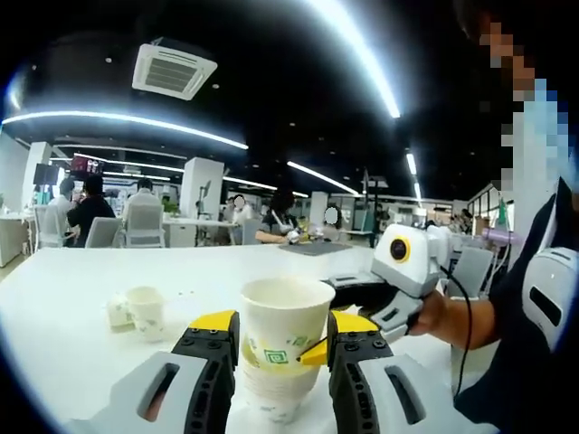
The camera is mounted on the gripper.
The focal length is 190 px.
depth order the top cup at 283,316 vs the spot at pixel 148,161 - farther = spot at pixel 148,161
the spot at pixel 432,290 z-depth (m) = 0.17
depth reading for the spot at pixel 231,112 (m) = 2.74
more remote of the spot at pixel 201,333 and the spot at pixel 156,225 = spot at pixel 156,225
the spot at pixel 366,220 distance to camera (m) = 1.94
